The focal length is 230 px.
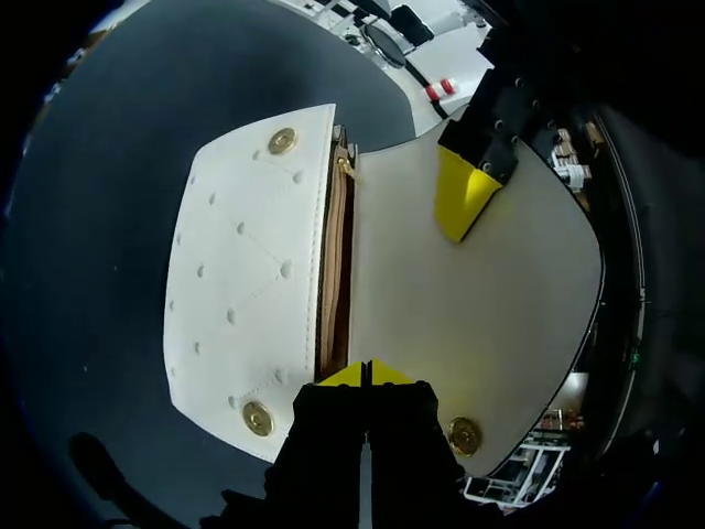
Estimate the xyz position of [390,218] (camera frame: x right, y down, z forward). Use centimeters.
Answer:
(1.5, -3.2, 13.3)

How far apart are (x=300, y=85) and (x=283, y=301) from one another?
33.7 cm

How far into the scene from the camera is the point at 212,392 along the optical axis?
0.339 feet

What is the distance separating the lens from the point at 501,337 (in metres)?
0.079

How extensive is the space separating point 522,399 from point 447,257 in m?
0.073

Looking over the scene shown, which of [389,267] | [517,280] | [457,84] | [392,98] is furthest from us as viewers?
[457,84]

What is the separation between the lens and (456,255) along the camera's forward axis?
104 millimetres

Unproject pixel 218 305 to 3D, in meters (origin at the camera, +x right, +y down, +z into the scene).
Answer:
(-0.079, 0.018, 0.107)

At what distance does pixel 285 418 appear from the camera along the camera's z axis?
89mm

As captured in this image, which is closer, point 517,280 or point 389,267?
point 517,280

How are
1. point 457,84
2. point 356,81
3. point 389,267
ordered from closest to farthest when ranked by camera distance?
point 389,267 → point 356,81 → point 457,84

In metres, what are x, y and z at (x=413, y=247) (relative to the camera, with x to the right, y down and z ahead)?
(0.026, -0.014, 0.121)

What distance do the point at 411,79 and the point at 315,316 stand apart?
3394mm

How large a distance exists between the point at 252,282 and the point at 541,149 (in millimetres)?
151

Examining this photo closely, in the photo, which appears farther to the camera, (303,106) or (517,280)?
(303,106)

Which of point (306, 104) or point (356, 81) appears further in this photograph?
point (356, 81)

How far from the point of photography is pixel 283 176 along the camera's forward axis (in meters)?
0.109

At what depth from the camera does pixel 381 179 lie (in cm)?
14.1

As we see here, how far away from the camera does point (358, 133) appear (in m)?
0.347

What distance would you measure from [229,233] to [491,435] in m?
0.160

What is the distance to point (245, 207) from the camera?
11.0 centimetres

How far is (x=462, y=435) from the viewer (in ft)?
0.270

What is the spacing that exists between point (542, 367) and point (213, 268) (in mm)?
157
